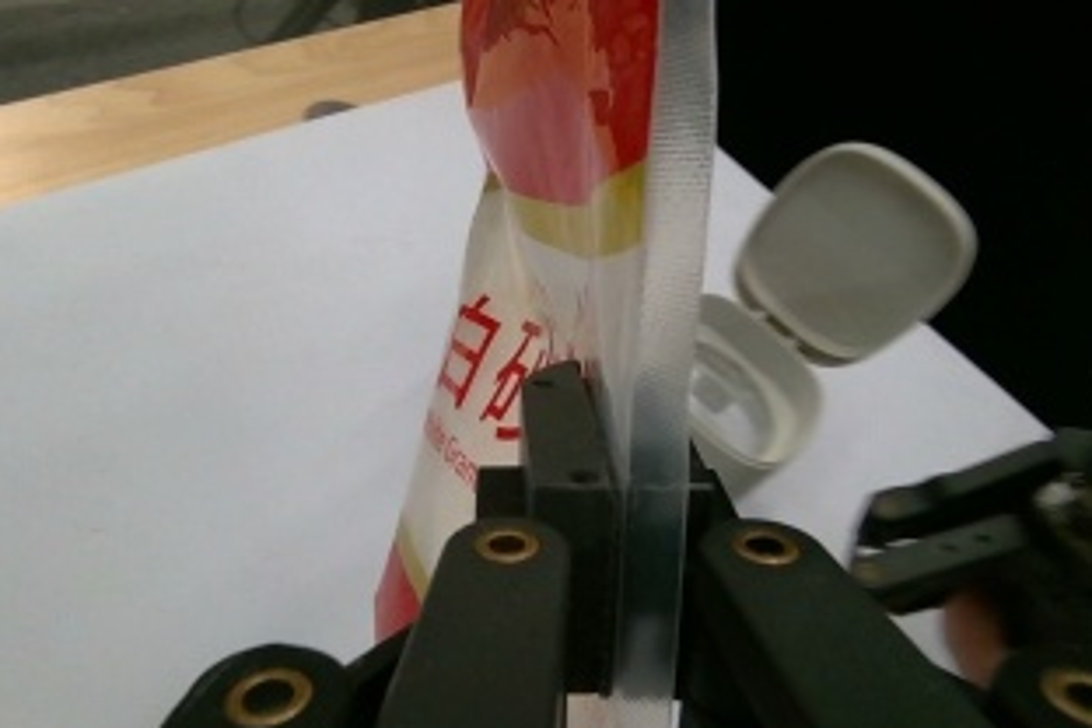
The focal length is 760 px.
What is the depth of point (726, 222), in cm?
54.0
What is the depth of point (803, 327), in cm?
32.1
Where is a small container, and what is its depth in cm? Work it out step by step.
Pixel: (859, 246)
Endpoints: (746, 247), (858, 357)
Size in pixels = √((858 - 746)² + (357 - 247)²) = 157 px
True size ≈ 6.5 cm
Depth = focal length × true size / size in pixels = 760 × 6.5 / 157 = 31.5 cm
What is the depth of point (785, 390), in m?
0.318
